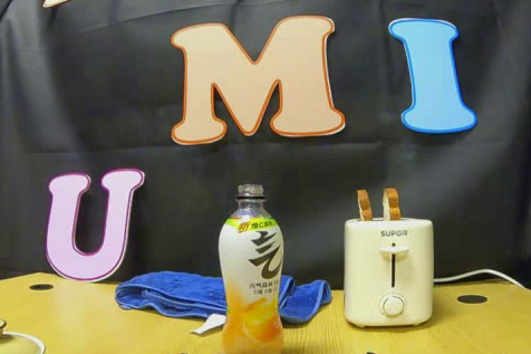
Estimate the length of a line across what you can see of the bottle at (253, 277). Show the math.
Actual size ≈ 5.6 cm
Opposite edges: (222, 277), (280, 277)
Size in pixels = 280 - 222 = 58 px
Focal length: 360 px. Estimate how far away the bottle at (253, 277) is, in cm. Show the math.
Depth = focal length * actual size / size in pixels = 360 * 5.6 / 58 = 34.8 cm
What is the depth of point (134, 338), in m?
0.43
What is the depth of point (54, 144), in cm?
80.9
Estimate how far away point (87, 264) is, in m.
0.76
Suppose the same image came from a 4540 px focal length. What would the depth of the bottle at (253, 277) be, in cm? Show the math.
Depth = focal length * actual size / size in pixels = 4540 * 5.6 / 58 = 438.3 cm
